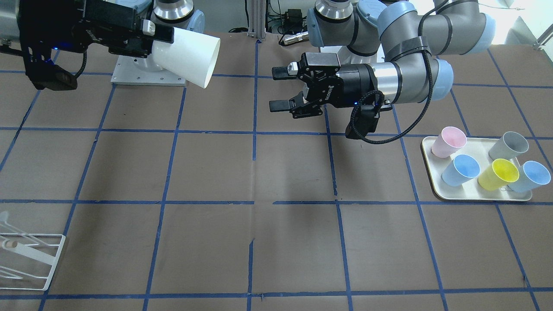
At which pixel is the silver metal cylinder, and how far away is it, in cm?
(300, 37), 118.0 cm
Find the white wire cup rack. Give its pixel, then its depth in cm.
(28, 261), 74.1 cm
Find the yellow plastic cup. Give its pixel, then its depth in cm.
(502, 172), 88.4 cm
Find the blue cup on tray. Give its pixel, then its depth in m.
(463, 168), 0.895 m
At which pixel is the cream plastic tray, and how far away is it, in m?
(471, 173), 0.873 m
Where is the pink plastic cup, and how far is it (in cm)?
(450, 139), 93.9 cm
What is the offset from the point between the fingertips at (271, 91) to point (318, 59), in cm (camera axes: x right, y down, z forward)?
7.4, -3.7, -5.6
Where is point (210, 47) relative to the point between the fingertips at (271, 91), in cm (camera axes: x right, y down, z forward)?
-8.6, -4.3, -9.2
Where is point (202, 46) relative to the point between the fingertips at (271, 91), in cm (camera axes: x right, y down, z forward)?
-9.7, -4.4, -9.4
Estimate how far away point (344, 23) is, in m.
0.914
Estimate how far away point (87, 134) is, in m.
0.941
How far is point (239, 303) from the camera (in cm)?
72.3
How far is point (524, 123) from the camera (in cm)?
104.2
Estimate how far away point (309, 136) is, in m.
0.978
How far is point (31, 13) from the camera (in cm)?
37.4
